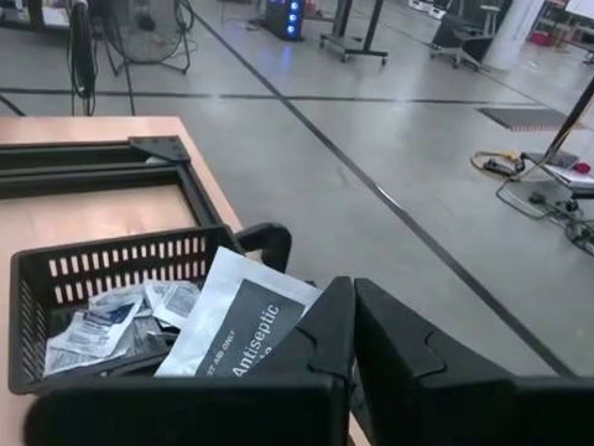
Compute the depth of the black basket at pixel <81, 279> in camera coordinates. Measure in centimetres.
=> ~31 centimetres
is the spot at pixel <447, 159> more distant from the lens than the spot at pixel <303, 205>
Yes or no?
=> yes
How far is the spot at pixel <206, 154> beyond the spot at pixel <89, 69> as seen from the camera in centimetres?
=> ~112 centimetres
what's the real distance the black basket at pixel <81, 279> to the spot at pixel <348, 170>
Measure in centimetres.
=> ~223 centimetres
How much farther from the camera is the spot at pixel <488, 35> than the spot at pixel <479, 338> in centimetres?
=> ~341 centimetres
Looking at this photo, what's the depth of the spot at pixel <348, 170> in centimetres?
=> ~245 centimetres
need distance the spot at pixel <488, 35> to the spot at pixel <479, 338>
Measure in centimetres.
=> ~476 centimetres
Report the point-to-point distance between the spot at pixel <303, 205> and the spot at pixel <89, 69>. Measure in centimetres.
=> ~115 centimetres
